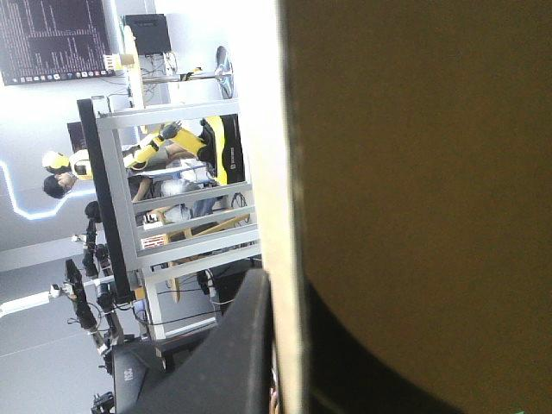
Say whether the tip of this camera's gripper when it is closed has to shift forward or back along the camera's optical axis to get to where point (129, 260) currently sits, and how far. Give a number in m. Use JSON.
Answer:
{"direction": "forward", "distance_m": 1.906}

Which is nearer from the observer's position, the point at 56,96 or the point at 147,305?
the point at 147,305

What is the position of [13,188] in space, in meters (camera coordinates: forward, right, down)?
(5.376, -3.237, 0.034)

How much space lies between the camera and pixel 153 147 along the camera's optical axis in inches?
173.79

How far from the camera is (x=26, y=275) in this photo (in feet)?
17.349

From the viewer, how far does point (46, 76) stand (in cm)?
542.8

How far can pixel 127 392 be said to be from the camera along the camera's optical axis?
69.23 inches

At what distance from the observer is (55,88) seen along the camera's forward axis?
548.6 cm

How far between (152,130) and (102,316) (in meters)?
2.787

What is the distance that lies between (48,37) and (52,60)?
0.918 ft

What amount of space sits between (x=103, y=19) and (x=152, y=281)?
467.2 cm

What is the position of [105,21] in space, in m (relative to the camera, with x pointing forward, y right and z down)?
(5.643, -2.193, -2.161)

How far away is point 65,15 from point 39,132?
150.4cm

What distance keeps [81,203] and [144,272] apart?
418.1cm

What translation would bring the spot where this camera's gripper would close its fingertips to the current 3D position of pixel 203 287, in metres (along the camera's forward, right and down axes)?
(2.716, -0.460, 0.646)

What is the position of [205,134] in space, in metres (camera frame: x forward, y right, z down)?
(4.942, -0.781, -0.599)

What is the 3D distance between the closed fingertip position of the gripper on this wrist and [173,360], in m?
1.915

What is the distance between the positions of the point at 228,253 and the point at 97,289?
0.716 m

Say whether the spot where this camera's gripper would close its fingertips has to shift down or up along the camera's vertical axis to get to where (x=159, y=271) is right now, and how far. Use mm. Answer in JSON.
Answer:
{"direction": "down", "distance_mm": 404}

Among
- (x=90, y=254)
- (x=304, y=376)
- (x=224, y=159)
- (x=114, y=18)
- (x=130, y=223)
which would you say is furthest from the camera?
(x=114, y=18)

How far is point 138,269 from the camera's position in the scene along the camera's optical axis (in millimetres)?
2058

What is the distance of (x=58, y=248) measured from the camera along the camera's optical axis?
5.633 metres

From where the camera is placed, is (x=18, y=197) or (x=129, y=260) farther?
(x=18, y=197)

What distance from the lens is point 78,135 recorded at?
496.0cm

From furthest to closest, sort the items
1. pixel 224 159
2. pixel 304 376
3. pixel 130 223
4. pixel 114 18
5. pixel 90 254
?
pixel 114 18, pixel 224 159, pixel 90 254, pixel 130 223, pixel 304 376

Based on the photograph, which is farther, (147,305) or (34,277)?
(34,277)

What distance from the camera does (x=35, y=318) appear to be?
493.7 cm
